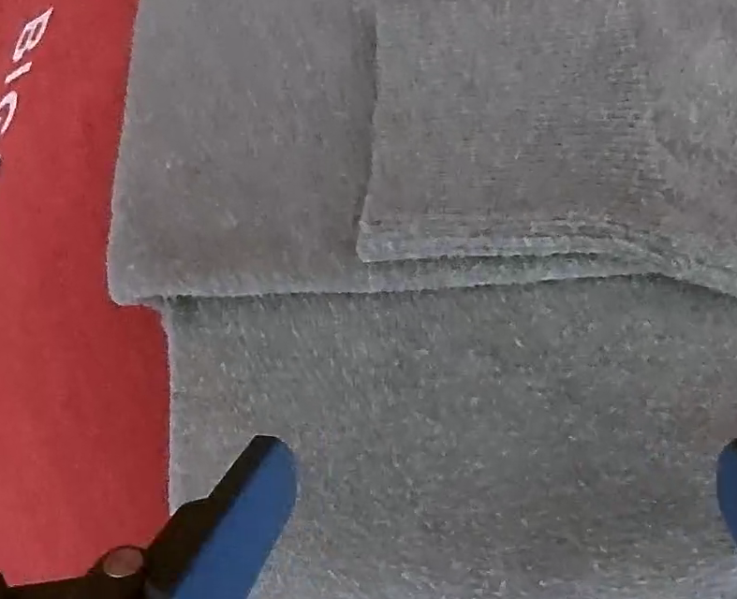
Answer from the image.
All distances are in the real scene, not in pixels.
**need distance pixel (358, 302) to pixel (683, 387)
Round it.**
10cm

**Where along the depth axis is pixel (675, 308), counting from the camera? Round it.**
15cm

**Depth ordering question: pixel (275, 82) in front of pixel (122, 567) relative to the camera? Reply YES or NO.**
NO

